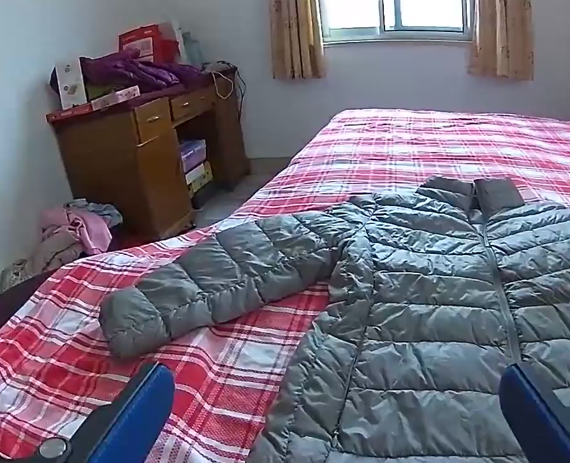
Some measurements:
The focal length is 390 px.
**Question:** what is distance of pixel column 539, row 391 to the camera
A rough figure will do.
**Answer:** about 8 cm

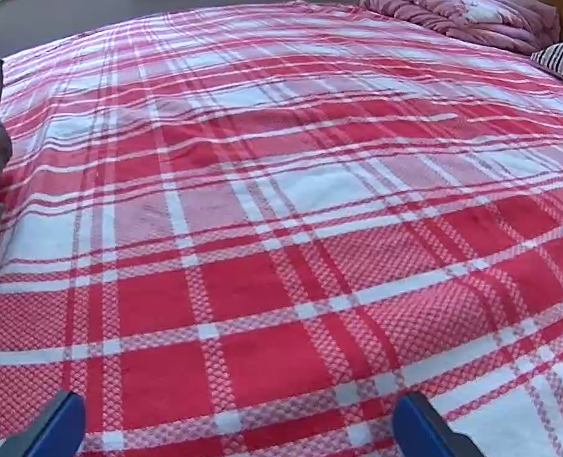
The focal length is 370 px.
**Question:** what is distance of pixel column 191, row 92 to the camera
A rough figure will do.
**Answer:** about 37 cm

